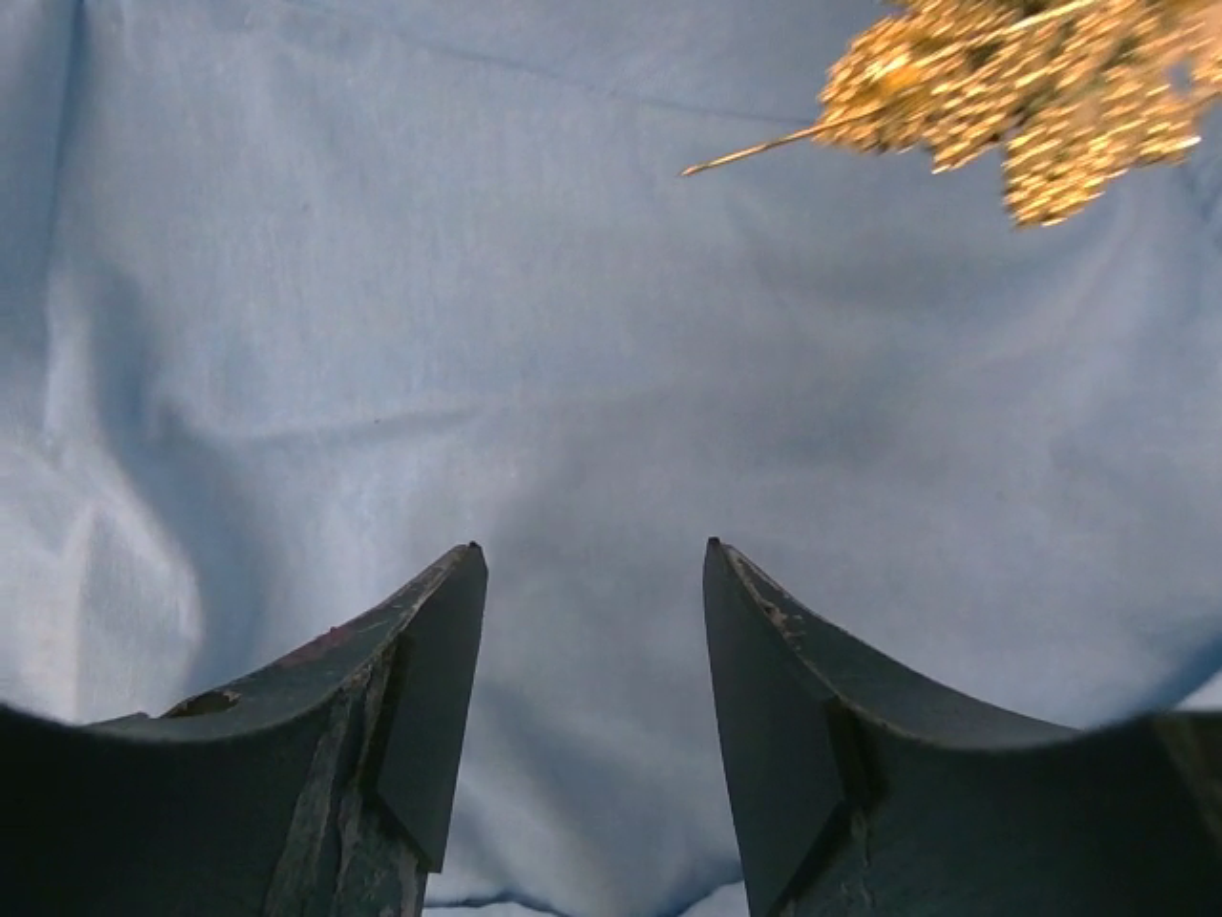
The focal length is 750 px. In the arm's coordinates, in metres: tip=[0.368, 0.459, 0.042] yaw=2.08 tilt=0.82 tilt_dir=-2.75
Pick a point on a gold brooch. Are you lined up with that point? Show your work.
Gold brooch: pixel (1093, 90)
Going straight down, the gripper lands at: (585, 555)
Gap right in the picture ≈ 0.036 m
Gap up in the picture ≈ 0.060 m
Picture right, in the arm's axes = (cos(yaw), sin(yaw)) = (cos(2.08), sin(2.08)) = (-0.487, 0.873)
Picture up, in the arm's axes = (-sin(yaw), cos(yaw)) = (-0.873, -0.487)
Move = gap right * picture right + gap up * picture up = 0.036 * (-0.487, 0.873) + 0.060 * (-0.873, -0.487) = (-0.070, 0.002) m
Target = tip + move = (0.368, 0.459) + (-0.070, 0.002) = (0.298, 0.461) m
Length of the move = sqrt((-0.070)^2 + 0.002^2) = 0.070 m
Lined up (within 0.02 m)? 0.070 >= 0.02, so no
